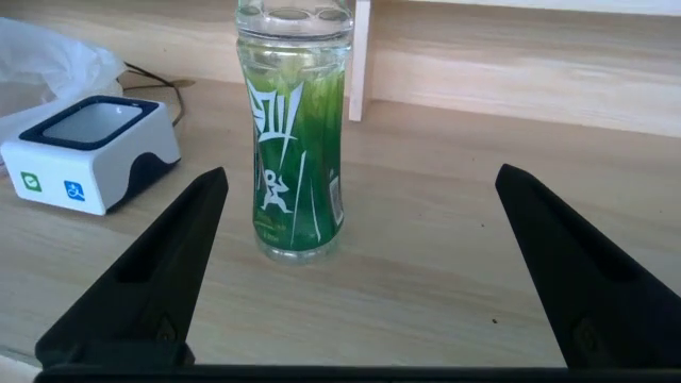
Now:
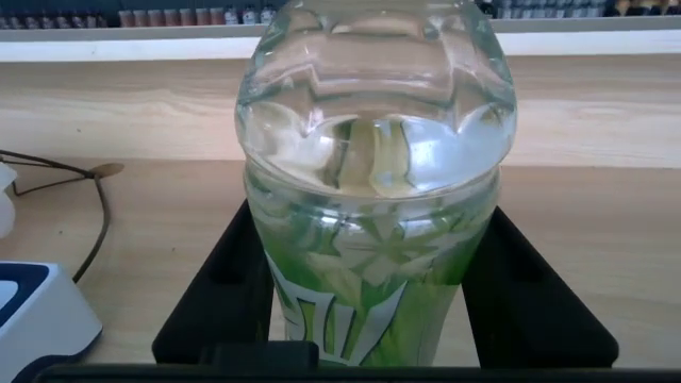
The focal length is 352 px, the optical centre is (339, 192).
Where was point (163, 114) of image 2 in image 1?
[231, 43]
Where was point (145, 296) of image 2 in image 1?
[207, 151]
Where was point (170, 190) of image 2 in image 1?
[230, 99]
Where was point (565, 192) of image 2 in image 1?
[544, 137]
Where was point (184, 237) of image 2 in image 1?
[237, 126]
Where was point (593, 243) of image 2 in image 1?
[548, 168]
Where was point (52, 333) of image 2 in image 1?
[156, 144]
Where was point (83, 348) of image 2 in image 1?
[170, 162]
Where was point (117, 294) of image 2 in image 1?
[189, 148]
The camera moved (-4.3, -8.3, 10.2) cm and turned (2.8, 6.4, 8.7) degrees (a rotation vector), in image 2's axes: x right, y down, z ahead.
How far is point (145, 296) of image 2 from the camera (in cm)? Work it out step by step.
Match in image 1: (207, 151)
Lens distortion: small
Corrected for the turn = (207, 151) rotated by (-2.8, -6.4, -8.7) degrees = (157, 191)
Disparity in y = 191 - 296 = -105 px
Pixels from centre = 191 - 192 = -1 px
Depth = (focal length * move down - pixels from centre * move ahead) / disparity = (352 * (-8.3) - (-1) * 10.2) / (-105) = (-2921.6 - (-10.2)) / (-105) = -2911.4 / (-105) = 27.7 cm
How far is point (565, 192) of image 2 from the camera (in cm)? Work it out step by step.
Match in image 1: (544, 137)
Lens distortion: small
Corrected for the turn = (544, 137) rotated by (-2.8, -6.4, -8.7) degrees = (485, 131)
Disparity in x = 485 - 565 = -80 px
Pixels from centre = 485 - 339 = 146 px
Depth = (focal length * move right - pixels from centre * move ahead) / disparity = (352 * (-4.3) - 146 * 10.2) / (-80) = (-1513.6 - 1489.2) / (-80) = -3002.8 / (-80) = 37.5 cm
